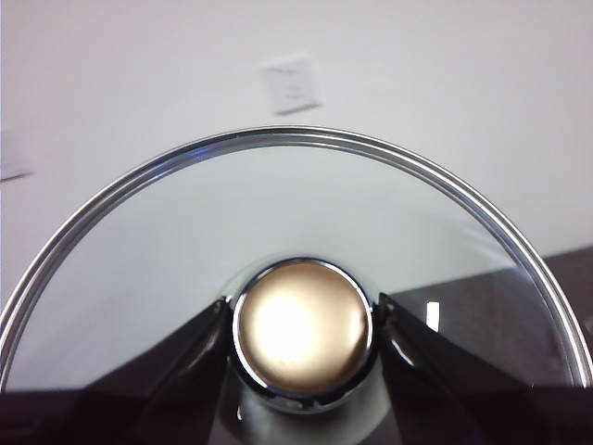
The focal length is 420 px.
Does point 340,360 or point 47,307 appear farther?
point 47,307

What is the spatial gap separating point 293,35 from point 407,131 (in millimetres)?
257

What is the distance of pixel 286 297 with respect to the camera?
0.376ft

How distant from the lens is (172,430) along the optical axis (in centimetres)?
8.4

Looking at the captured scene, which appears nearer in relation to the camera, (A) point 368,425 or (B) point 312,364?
(B) point 312,364

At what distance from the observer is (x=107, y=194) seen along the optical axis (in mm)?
182

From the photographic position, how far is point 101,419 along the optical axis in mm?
60

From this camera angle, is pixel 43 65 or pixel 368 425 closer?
pixel 368 425

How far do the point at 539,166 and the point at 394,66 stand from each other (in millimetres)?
337

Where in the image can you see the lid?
[279, 213]

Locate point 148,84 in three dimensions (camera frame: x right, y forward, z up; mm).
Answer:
(-258, 706, 231)

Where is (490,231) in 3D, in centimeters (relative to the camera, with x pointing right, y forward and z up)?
(8.3, 18.7, -0.4)

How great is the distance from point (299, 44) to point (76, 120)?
1.294ft

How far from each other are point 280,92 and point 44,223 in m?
0.470

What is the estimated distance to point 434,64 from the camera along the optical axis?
736 mm

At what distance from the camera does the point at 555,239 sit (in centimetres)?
82.3

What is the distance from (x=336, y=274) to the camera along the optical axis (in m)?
0.117

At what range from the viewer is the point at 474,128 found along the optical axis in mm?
767
